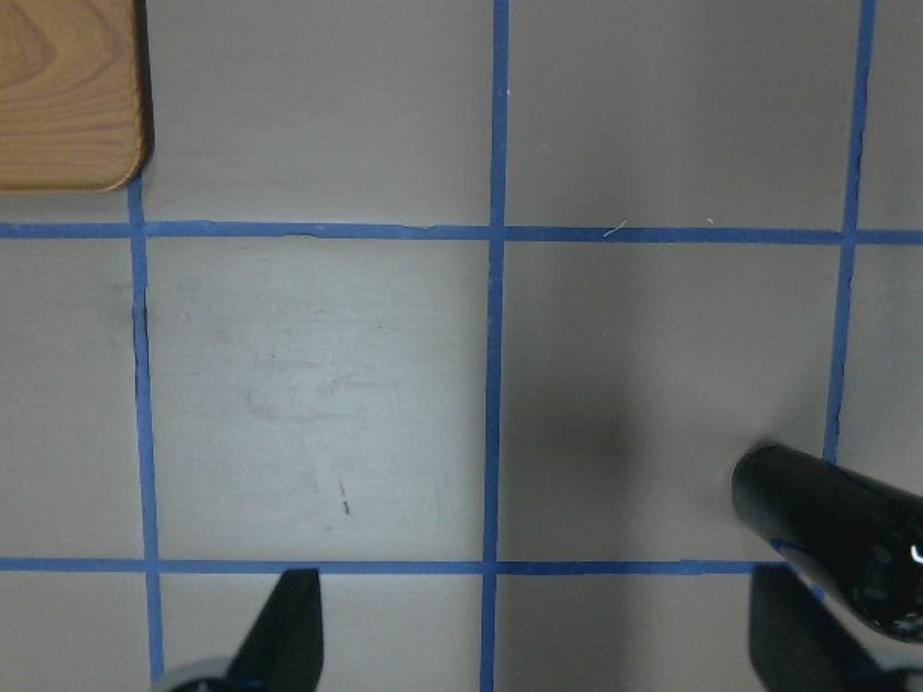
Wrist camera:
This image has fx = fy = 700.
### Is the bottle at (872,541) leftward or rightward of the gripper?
Going by the photo, right.

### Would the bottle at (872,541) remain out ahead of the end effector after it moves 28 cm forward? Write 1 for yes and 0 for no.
0

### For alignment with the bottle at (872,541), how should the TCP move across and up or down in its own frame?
Move 18.3 cm to the right and 6.6 cm down.

